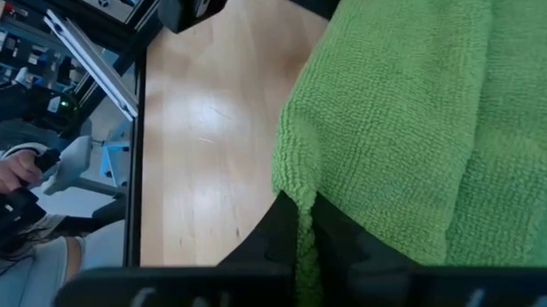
From the lens, point (x=360, y=251) is about 6 cm away.
Depth-wise, point (x=311, y=75) exceeds point (x=273, y=246) by 6 cm.
Looking through the camera, point (x=503, y=302) is about 3 cm away.
Along the camera's viewing axis, point (x=535, y=129) is 10 cm out.
